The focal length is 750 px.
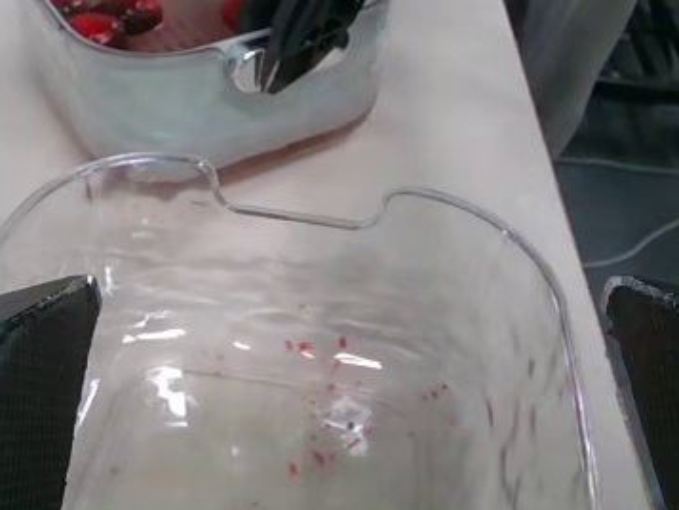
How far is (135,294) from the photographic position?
0.951 feet

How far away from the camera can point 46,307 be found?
8.3 centimetres

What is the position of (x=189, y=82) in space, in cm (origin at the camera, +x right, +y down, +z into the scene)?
(-5.6, -6.4, 27.4)

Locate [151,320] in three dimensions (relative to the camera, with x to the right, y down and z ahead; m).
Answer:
(-0.073, 0.026, 0.284)

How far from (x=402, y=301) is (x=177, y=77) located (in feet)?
0.41

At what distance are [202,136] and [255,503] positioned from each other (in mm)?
144

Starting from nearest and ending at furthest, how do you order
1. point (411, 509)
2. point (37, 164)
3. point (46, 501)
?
point (46, 501), point (411, 509), point (37, 164)

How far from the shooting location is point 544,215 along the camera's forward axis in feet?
1.17

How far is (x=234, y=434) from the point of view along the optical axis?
0.26 metres

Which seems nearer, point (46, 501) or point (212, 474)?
point (46, 501)

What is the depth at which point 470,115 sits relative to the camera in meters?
0.41

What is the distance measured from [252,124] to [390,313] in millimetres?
96

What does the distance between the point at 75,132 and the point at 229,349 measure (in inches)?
5.62

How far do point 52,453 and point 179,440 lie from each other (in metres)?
0.18

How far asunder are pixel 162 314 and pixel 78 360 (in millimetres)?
199

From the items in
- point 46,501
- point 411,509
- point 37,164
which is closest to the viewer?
point 46,501

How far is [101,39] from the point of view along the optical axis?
0.33 meters

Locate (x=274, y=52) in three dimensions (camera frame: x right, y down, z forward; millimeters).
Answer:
(-24, -73, 269)

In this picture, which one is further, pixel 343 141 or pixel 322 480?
pixel 343 141

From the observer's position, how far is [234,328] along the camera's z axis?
0.29 meters

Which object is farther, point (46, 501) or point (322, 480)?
point (322, 480)

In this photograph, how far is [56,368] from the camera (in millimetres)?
83

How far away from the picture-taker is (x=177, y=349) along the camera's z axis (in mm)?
280
